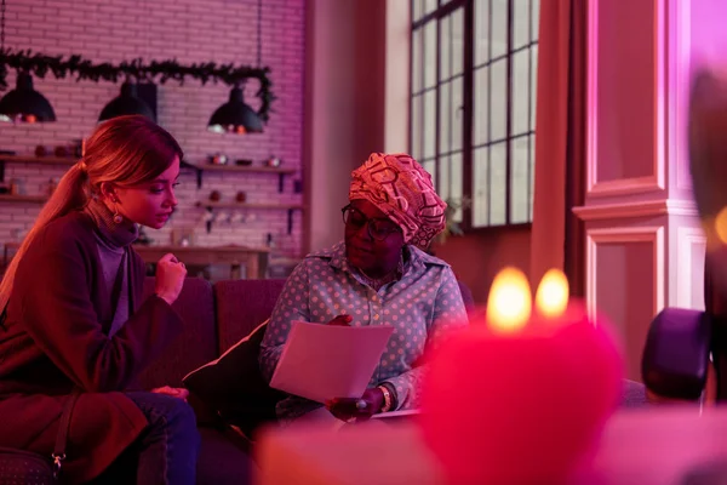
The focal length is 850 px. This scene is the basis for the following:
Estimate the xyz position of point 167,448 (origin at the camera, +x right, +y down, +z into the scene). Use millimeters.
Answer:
(-375, 393, 1629)

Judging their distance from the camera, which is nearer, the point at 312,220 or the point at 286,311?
the point at 286,311

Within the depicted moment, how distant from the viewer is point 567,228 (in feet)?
14.5

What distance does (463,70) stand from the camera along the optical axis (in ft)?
21.9

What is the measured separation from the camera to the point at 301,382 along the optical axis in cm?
174

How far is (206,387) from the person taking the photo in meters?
2.02

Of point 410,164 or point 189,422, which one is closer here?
point 189,422

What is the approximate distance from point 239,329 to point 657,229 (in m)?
2.05

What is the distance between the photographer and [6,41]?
8.07 metres

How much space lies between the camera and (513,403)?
36 cm

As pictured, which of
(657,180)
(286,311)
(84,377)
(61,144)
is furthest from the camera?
(61,144)

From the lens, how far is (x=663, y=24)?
353cm

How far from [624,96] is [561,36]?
70 cm

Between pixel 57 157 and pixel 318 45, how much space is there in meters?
2.69

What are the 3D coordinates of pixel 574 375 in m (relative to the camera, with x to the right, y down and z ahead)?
(0.09, 0.06, 0.37)

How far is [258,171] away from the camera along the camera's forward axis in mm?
8609

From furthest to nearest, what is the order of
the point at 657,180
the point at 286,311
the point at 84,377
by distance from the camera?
1. the point at 657,180
2. the point at 286,311
3. the point at 84,377

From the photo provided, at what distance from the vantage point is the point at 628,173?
3852 mm

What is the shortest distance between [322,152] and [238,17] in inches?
68.1

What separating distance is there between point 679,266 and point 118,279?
2525 mm

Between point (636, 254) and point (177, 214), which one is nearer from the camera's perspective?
point (636, 254)

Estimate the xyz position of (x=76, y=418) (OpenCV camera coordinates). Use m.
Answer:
(-0.52, 0.32, 1.55)

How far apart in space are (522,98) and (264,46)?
3.84 m
